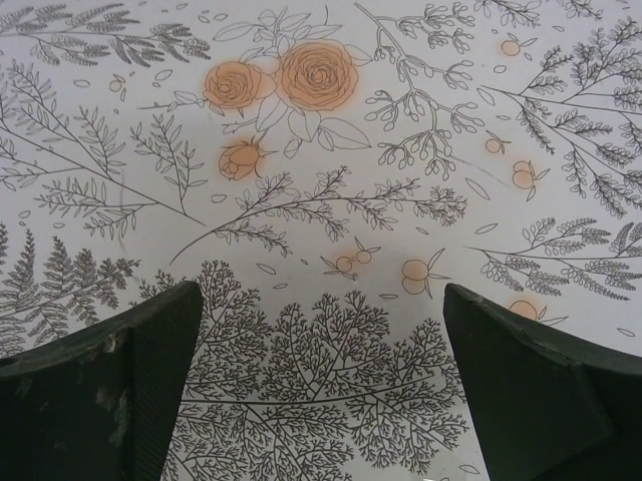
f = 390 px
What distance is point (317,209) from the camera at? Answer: ~17.5 centimeters
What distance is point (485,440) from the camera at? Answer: ~11.0 centimeters
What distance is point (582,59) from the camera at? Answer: ~19.2 centimeters
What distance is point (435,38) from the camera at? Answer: ~19.5 centimeters
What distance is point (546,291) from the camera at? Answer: ~16.6 centimeters
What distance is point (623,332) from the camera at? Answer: ~16.2 centimeters
